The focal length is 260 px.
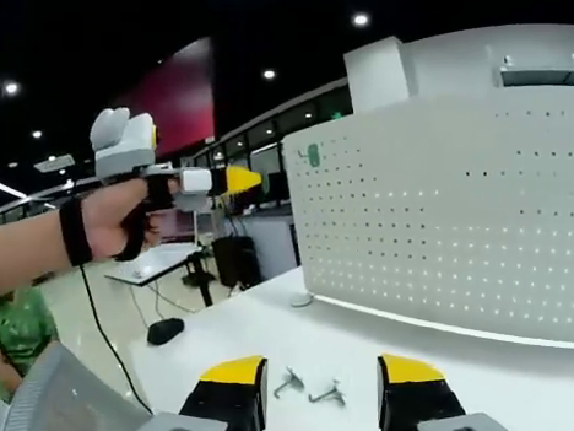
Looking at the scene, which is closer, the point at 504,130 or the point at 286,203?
the point at 504,130

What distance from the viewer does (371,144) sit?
0.397 meters

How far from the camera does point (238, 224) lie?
294.8cm

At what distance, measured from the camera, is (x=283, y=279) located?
73.8 cm

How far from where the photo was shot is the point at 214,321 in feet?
1.787

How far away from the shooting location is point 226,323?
0.528m

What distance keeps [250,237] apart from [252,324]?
230.2 centimetres

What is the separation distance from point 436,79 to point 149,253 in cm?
298.0

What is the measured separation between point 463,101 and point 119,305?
3628 mm

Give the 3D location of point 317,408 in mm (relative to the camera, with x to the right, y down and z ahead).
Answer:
(30, 238, 255)

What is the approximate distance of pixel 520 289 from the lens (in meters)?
0.239

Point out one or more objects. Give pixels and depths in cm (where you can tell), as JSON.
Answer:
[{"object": "table", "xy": [539, 413]}, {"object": "plate", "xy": [477, 215], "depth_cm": 28.4}, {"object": "green hook", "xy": [312, 154], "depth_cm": 50.1}]

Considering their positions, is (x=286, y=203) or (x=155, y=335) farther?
(x=286, y=203)

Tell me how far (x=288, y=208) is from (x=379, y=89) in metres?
1.728

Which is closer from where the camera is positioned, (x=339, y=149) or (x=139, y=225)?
(x=139, y=225)

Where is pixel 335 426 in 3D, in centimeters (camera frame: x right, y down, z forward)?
(4.7, 24.0, 21.9)

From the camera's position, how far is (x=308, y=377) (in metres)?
0.319

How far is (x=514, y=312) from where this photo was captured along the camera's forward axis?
0.811 feet
